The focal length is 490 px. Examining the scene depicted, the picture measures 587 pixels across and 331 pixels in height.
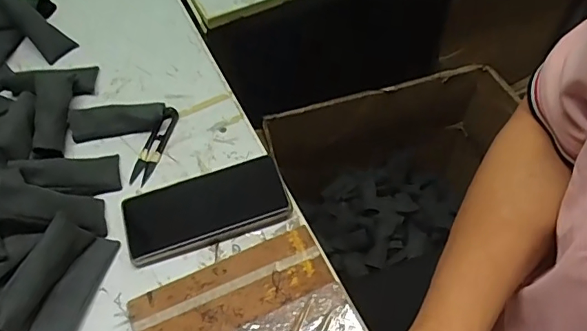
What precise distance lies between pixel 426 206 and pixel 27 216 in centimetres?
83.5

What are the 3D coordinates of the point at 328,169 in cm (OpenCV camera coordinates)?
(8.2, 1.1, 116.5)

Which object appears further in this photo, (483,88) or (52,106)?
(483,88)

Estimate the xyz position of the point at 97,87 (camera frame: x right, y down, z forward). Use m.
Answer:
(-0.236, -0.094, 0.595)

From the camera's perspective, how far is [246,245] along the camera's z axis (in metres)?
0.477

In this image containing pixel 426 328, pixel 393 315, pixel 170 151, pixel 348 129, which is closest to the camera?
pixel 426 328

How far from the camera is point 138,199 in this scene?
497 mm

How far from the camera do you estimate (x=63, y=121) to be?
0.544 meters

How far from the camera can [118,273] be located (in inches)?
18.18

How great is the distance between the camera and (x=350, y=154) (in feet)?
3.683

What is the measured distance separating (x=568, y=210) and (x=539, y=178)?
26 millimetres

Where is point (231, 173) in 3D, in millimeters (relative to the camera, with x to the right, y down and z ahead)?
(-63, 8, 506)

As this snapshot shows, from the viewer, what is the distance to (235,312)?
42.8cm

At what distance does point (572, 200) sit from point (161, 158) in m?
0.392

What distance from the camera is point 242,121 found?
0.552 m

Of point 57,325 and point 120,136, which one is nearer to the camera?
point 57,325

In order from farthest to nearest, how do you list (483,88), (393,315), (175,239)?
(483,88) → (393,315) → (175,239)

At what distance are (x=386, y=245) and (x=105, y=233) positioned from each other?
2.043 feet

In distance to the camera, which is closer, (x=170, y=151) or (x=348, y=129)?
(x=170, y=151)

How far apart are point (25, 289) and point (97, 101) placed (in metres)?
0.234

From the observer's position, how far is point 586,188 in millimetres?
278

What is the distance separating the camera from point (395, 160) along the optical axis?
114.4 cm

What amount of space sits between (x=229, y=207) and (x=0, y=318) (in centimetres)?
21.3
